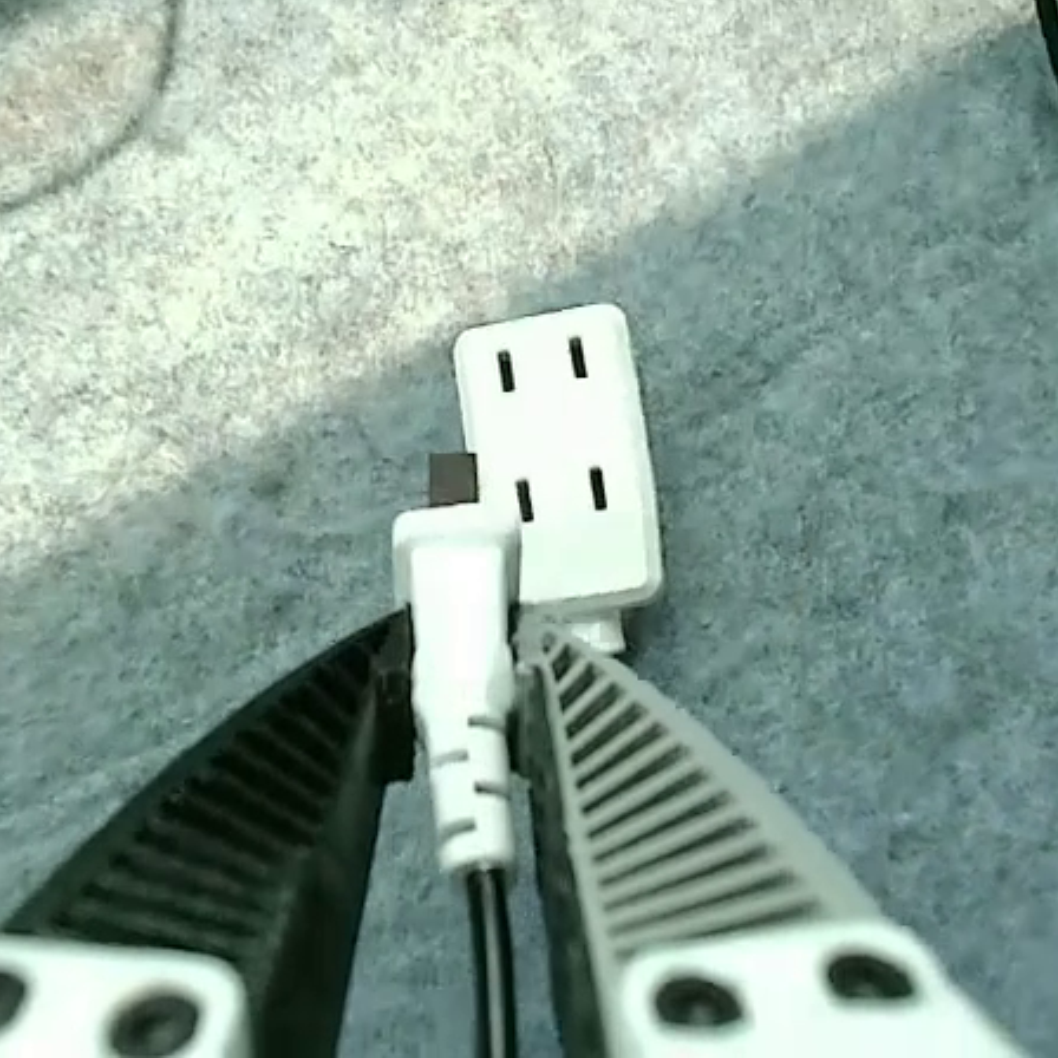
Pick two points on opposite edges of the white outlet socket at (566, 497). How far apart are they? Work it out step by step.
Real size: about 5.0 cm
Edges: (534, 317), (588, 615)
Size in pixels = sqrt((588 - 534)^2 + (615 - 317)^2) = 303 px
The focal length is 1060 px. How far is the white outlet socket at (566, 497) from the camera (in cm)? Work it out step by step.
Distance from the camera = focal length * real size / size in pixels = 1060 * 5.0 / 303 = 17.5 cm
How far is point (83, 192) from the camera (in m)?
0.197
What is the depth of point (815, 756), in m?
0.190
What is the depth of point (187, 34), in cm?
20.6
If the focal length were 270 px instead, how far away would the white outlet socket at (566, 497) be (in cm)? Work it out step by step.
Distance from the camera = focal length * real size / size in pixels = 270 * 5.0 / 303 = 4.5 cm
